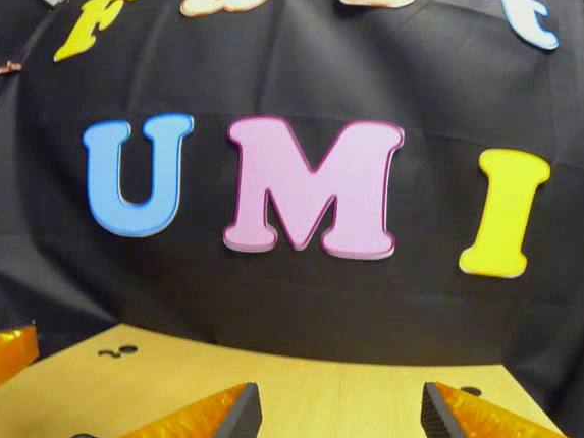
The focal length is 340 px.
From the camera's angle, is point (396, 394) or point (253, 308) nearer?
point (396, 394)

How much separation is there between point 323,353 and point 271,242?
33.2cm

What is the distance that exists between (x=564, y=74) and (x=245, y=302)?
3.280ft

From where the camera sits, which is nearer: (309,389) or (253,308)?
(309,389)

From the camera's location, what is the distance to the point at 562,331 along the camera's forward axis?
0.569 metres

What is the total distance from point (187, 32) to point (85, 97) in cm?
33.1

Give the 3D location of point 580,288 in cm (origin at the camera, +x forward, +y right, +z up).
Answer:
(54.7, 69.9, -18.2)

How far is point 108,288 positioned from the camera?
0.796 m

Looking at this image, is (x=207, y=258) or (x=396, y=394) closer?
(x=396, y=394)

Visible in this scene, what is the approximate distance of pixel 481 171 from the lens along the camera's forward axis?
58.2 cm

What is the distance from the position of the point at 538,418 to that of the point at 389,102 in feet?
2.552

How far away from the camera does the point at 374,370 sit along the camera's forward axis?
67.2 cm

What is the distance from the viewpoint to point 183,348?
0.778 m

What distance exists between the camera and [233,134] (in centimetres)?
66.1

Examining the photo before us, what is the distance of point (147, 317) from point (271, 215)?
497 mm

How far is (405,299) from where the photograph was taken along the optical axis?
0.650 meters

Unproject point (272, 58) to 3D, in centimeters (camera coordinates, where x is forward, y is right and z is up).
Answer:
(63.1, -5.4, 39.5)

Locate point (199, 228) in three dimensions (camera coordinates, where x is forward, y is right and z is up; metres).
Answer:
(0.706, -0.207, -0.022)

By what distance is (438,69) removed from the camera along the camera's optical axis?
1.884ft

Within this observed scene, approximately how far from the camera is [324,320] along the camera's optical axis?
69.7cm

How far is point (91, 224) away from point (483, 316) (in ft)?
3.328
